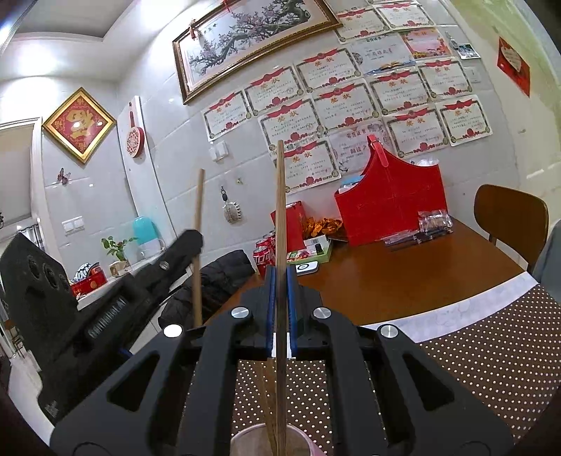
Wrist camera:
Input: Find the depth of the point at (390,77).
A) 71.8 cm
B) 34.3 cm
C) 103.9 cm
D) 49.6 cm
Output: A)
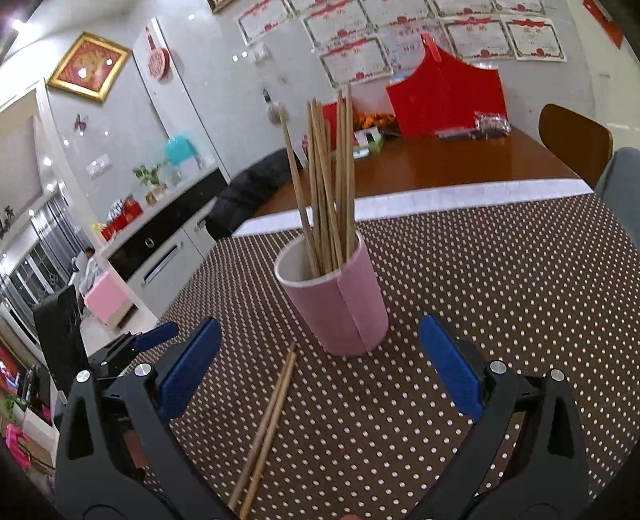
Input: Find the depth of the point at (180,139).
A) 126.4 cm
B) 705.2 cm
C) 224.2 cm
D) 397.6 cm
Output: A)
